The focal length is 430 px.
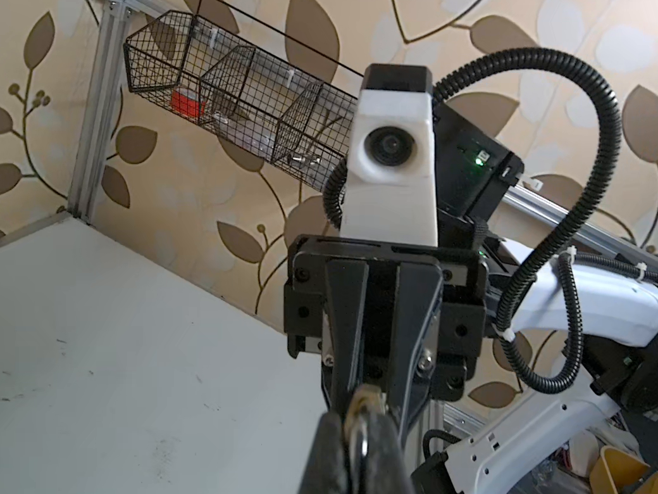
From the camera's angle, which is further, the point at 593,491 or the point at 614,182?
the point at 593,491

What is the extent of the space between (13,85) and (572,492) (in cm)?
111.5

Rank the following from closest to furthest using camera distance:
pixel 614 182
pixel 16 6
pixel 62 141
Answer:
pixel 16 6
pixel 614 182
pixel 62 141

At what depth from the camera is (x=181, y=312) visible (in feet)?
2.50

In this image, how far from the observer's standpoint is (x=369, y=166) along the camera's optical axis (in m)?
0.18

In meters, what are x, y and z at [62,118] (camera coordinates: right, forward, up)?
(-0.465, 0.758, 0.216)

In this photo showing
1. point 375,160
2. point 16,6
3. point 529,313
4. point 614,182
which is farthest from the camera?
point 614,182

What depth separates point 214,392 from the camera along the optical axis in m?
0.67

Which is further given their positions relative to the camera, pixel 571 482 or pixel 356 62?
pixel 571 482

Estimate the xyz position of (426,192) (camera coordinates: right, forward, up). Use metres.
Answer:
(0.045, 0.190, 0.024)

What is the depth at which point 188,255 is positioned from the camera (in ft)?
2.95

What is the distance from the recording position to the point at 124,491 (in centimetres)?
52.5

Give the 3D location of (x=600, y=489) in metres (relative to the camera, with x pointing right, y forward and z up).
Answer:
(0.487, 0.767, -0.399)

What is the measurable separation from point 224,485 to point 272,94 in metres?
0.53

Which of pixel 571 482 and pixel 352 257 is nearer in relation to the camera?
pixel 352 257

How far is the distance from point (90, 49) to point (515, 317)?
78.4 cm

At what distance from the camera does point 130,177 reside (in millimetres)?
868

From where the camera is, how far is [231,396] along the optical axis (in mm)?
675

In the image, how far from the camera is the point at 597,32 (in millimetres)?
563

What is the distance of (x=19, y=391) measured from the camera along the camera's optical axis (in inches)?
22.38

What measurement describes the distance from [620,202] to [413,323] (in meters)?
0.65

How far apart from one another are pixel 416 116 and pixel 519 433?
435 millimetres

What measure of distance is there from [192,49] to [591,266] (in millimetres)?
661
